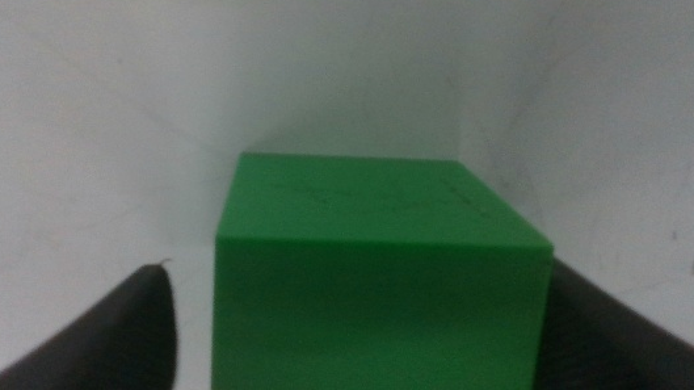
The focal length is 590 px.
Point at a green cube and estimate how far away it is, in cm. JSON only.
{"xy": [383, 265], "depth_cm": 9.6}
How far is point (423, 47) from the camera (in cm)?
13.2
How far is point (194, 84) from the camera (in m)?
0.131
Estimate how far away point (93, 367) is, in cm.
8.3
